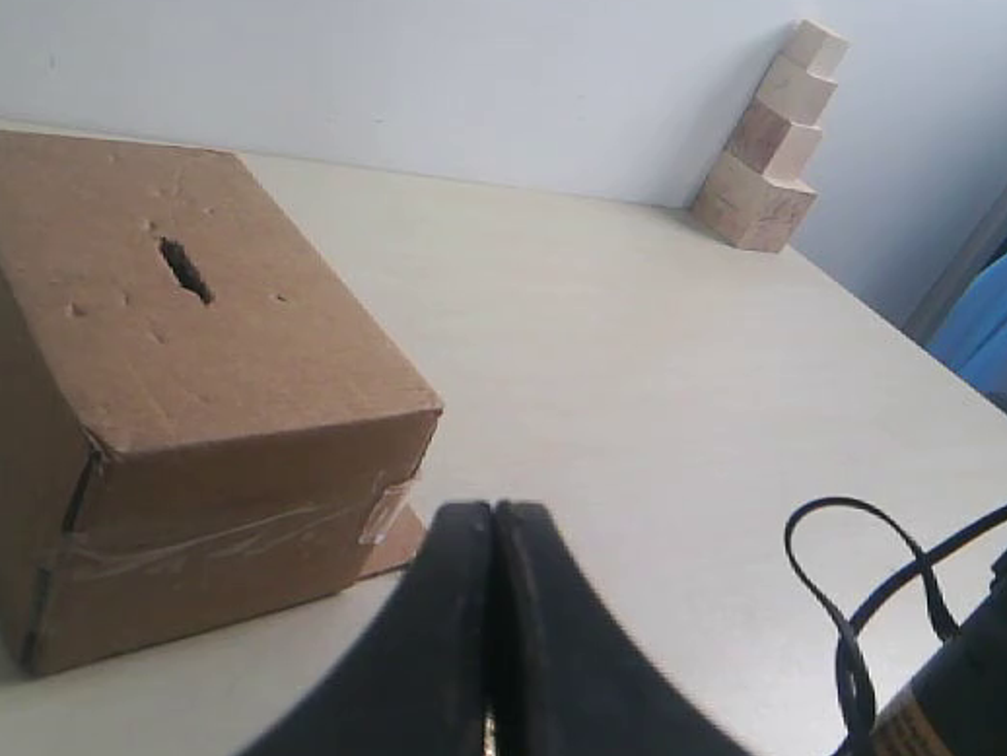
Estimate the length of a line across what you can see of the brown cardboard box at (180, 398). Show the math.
Actual size ≈ 21.1 cm
Endpoints: (91, 140), (254, 612)
Apparent size = √((254 − 91)² + (612 − 140)²) = 499 px
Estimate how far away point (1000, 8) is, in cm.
112.9
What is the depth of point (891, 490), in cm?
69.5
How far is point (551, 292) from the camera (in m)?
0.74
